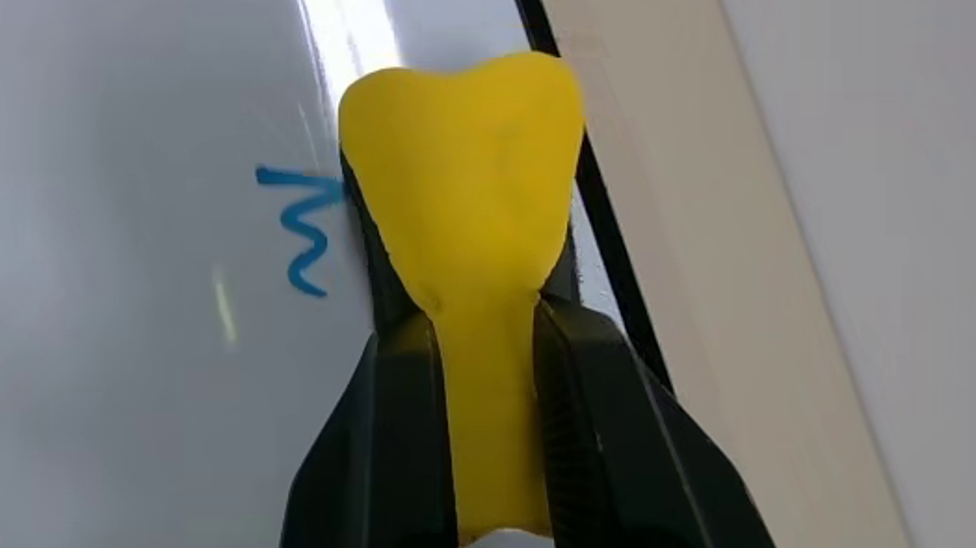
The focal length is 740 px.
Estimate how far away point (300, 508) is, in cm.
6.6
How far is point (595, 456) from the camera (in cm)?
6.7
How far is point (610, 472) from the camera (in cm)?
6.5
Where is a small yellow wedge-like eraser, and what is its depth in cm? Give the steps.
Pixel: (461, 158)
Edge pixels: (455, 74), (508, 526)
Size in pixels = sqrt((508 - 455)**2 + (526 - 74)**2) = 455 px
Real size ~ 6.3 cm
Depth = focal length * real size / size in pixels = 740 * 6.3 / 455 = 10.2 cm
